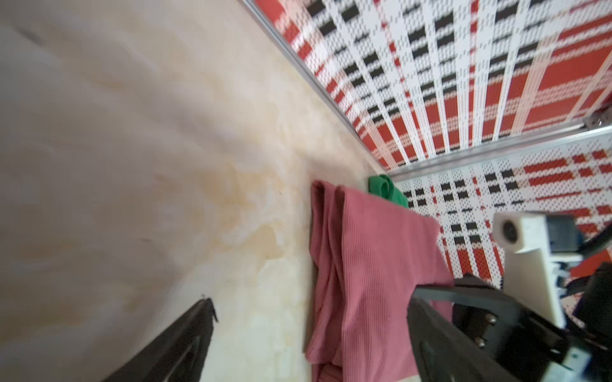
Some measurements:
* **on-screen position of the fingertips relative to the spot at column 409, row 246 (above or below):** below
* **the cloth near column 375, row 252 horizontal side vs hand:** right
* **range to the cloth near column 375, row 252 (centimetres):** 18
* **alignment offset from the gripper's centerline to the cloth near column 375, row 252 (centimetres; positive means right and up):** (6, -4)
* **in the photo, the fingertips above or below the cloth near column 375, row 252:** below
